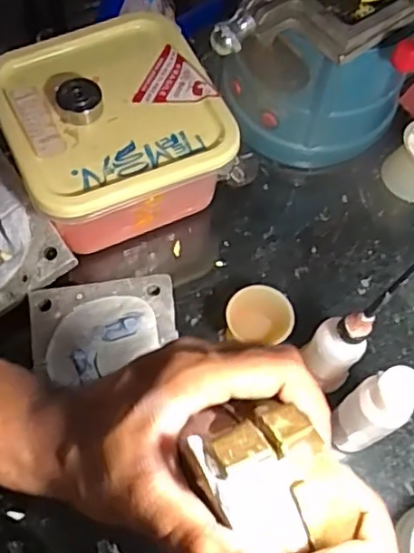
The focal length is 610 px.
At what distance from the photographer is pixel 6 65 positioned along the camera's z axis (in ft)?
1.672

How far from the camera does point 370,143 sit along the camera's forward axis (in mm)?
601

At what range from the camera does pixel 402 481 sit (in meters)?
0.486

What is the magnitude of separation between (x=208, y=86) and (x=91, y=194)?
0.454 ft

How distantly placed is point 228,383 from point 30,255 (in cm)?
28.1

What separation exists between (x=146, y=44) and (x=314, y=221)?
22.0cm

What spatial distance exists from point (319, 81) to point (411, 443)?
306 millimetres

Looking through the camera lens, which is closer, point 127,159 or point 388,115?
point 127,159

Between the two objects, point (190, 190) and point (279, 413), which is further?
point (190, 190)

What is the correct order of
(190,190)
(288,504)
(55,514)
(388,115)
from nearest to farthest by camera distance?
(288,504) → (55,514) → (190,190) → (388,115)

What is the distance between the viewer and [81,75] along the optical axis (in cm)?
51.6

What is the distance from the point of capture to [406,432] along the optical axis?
0.505 m

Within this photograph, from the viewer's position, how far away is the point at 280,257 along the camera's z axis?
0.566 metres

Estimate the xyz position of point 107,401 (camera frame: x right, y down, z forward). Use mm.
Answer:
(-44, 55, 270)

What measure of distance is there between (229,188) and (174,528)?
396 mm

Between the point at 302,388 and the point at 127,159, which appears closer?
the point at 302,388

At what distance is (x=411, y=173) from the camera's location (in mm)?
586

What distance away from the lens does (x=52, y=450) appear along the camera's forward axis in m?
0.273

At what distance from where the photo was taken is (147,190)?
1.553ft

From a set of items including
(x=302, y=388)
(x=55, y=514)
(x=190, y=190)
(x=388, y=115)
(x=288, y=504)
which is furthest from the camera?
(x=388, y=115)

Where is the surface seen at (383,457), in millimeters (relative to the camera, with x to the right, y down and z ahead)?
(141, 145, 494)

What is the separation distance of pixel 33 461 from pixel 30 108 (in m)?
0.323

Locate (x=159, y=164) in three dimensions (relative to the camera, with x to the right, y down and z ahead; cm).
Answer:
(-3.7, -8.8, 48.4)
